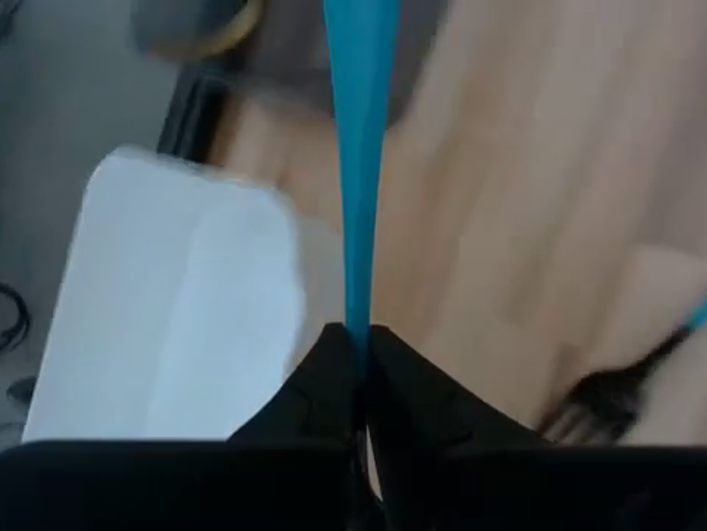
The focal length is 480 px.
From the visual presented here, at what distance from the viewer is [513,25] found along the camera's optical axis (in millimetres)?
238

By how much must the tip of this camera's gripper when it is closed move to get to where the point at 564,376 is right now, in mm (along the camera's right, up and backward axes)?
(90, -29, -105)

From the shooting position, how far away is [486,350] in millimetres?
230

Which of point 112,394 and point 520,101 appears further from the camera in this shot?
point 112,394

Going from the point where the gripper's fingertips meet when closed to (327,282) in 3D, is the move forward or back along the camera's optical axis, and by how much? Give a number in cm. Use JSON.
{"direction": "forward", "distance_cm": 11.2}

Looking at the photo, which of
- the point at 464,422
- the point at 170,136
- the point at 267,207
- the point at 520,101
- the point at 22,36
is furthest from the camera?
the point at 22,36

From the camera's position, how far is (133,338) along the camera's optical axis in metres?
0.29

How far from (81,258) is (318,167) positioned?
5.51 inches

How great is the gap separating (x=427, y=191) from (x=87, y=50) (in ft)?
6.45

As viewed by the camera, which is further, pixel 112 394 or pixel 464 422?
pixel 112 394

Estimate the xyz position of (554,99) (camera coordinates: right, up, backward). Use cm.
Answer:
(9.3, 7.7, -22.7)

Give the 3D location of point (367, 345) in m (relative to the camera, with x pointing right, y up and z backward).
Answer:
(0.003, -0.016, -0.094)

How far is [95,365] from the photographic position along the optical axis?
272 millimetres

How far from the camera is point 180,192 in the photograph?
258 mm

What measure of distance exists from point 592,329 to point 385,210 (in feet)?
0.37

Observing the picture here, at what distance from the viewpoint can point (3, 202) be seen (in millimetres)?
1886

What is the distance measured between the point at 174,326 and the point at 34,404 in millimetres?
92

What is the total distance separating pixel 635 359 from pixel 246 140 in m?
0.24

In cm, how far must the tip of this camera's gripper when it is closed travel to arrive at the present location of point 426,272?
14.2

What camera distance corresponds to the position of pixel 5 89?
77.07 inches

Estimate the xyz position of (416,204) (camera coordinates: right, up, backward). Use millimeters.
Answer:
(32, 32, -252)

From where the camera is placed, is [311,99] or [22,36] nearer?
[311,99]

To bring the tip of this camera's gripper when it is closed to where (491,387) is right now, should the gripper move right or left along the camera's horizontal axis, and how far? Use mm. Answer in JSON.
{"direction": "right", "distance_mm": 62}

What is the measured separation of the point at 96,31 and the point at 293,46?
1.85 m

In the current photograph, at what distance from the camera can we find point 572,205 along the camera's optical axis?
0.22m

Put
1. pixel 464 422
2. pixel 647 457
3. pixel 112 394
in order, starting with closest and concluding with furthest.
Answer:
pixel 647 457, pixel 464 422, pixel 112 394

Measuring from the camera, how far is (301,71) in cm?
29.0
